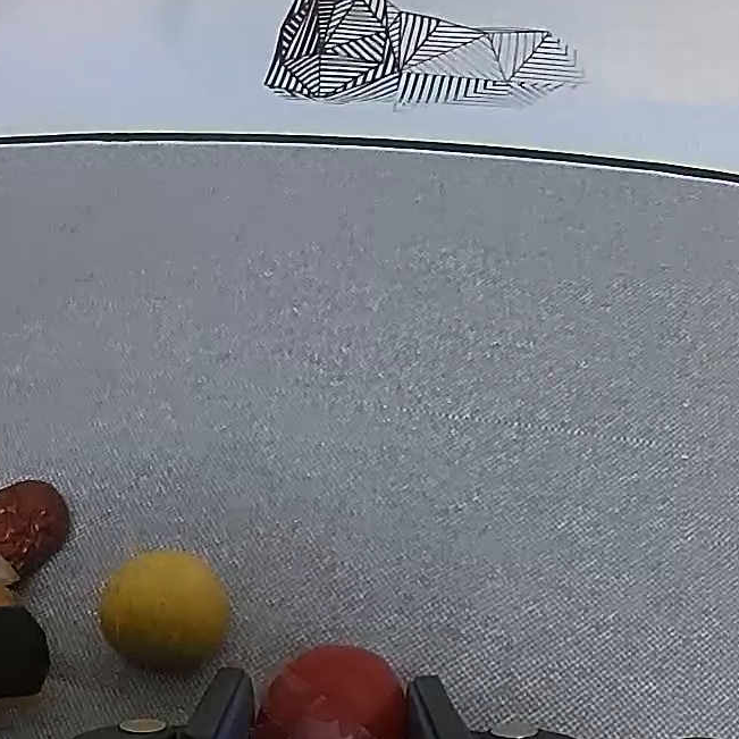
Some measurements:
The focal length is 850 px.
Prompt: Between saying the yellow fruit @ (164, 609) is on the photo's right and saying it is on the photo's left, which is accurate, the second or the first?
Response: The second.

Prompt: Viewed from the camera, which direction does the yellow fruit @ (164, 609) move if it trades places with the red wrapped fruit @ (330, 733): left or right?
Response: Right.

